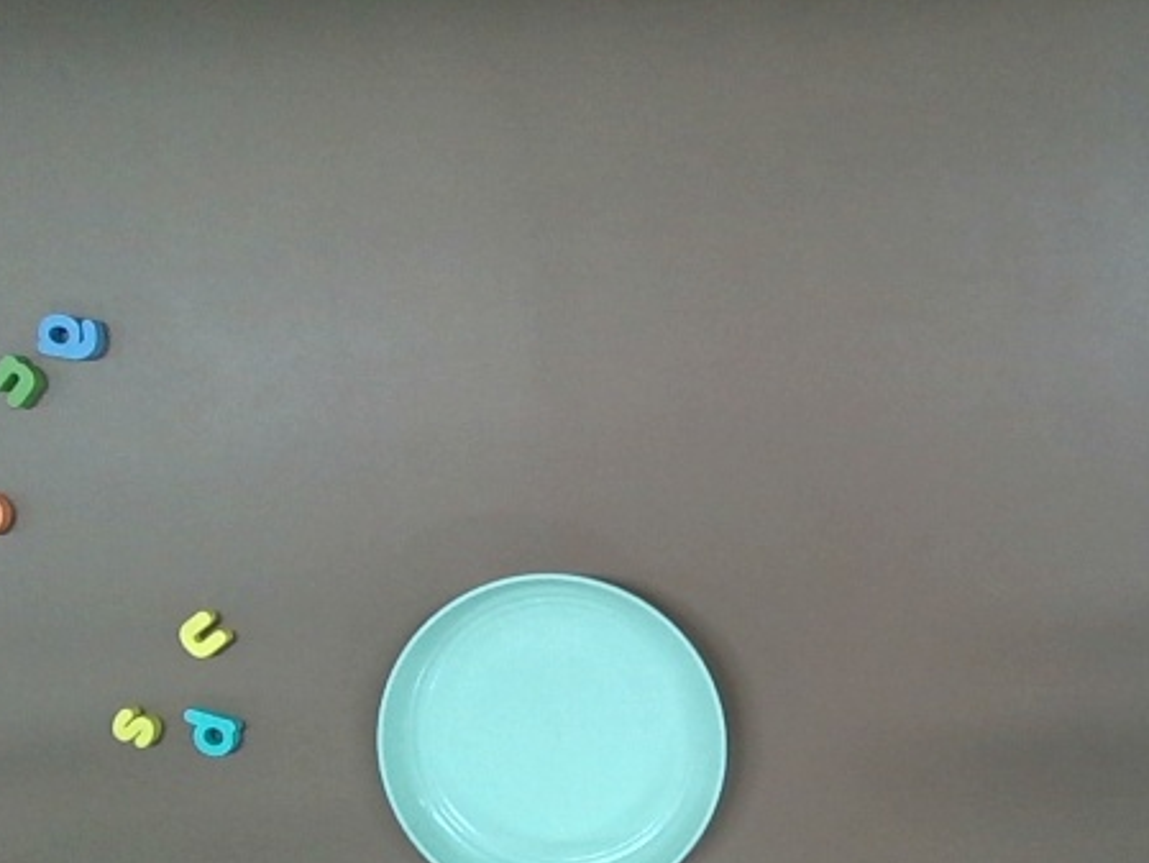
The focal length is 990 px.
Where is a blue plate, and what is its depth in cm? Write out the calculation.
Location: (554, 723)
Opposite edges: (380, 743), (725, 743)
Size in the image = 725 − 380 = 345 px
Real size ≈ 19.8 cm
Depth = focal length × real size ÷ size in the image = 990 × 19.8 ÷ 345 = 56.8 cm
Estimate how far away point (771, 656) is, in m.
0.576
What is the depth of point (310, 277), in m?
0.558
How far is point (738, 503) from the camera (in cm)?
56.7
